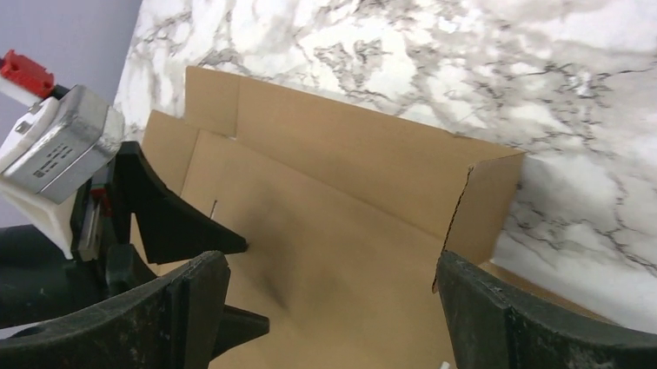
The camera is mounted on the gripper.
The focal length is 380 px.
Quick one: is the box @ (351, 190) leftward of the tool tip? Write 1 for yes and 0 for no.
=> 0
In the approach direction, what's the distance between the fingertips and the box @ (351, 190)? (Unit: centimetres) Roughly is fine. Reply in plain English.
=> 10 centimetres or so.
